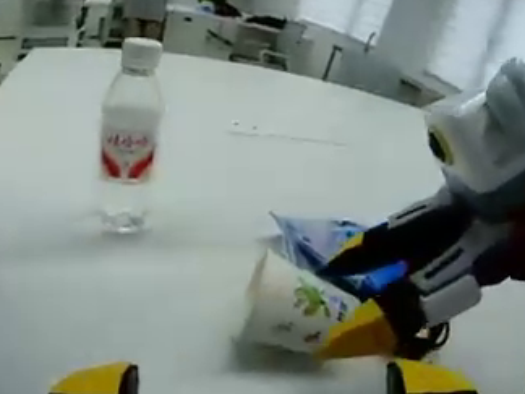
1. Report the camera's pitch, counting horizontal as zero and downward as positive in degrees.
31
